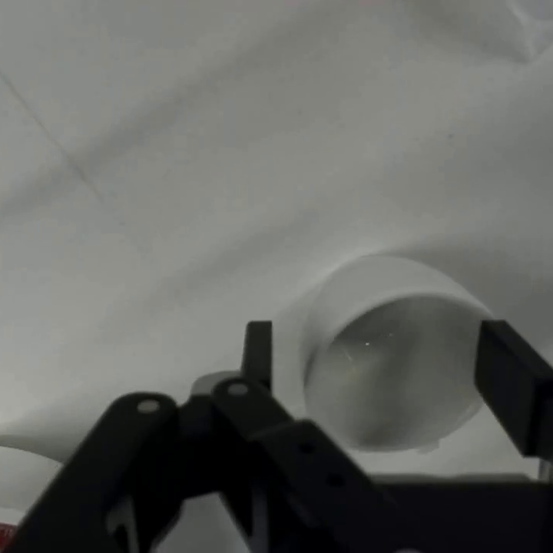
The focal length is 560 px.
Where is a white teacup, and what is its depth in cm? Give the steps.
Pixel: (395, 358)
Edge pixels: (384, 451), (403, 258)
Apparent span = sqrt((403 - 384)^2 + (451 - 258)^2) = 194 px
Physical span: about 7.1 cm
Distance from the camera = focal length * physical span / apparent span = 560 * 7.1 / 194 = 20.5 cm
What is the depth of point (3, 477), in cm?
20.5
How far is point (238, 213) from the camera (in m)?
0.192
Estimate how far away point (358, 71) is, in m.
0.172
